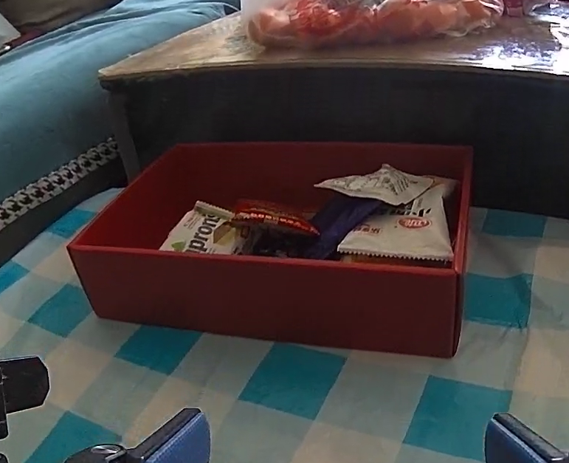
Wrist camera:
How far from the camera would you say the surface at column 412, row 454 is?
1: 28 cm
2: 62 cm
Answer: 1
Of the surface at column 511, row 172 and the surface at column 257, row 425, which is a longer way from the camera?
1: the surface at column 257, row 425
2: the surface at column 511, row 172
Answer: 2
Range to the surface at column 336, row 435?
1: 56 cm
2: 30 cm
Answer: 2
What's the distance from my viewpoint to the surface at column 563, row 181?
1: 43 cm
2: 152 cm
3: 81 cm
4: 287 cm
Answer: 1
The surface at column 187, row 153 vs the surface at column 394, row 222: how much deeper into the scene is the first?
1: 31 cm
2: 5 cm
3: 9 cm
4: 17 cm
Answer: 4
